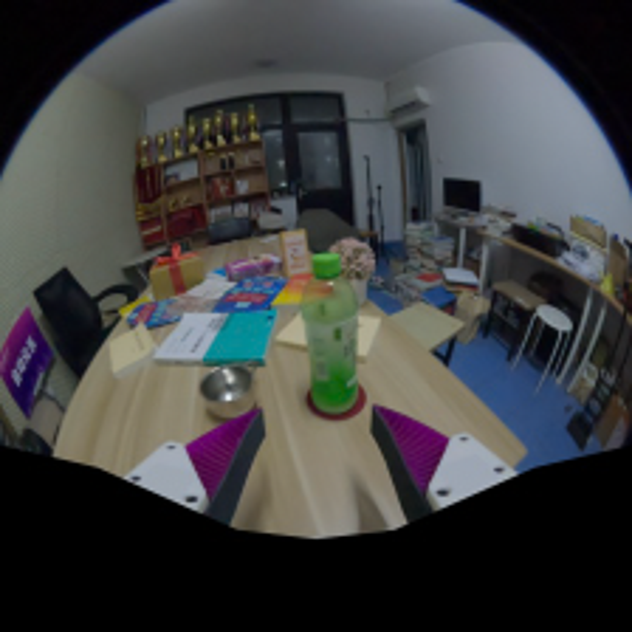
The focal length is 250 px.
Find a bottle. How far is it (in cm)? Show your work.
Location: (328, 306)
Edges: (308, 334), (356, 334)
Size in the image = 356 - 308 = 48 px
Actual size ≈ 5.1 cm
Depth = focal length · actual size / size in the image = 250 · 5.1 / 48 = 26.6 cm
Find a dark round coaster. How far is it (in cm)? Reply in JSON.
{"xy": [362, 399], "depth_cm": 34.8}
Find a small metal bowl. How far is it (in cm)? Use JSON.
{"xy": [227, 390], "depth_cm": 34.0}
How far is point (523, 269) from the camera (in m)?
1.554
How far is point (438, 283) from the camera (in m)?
1.845
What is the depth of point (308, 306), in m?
0.252
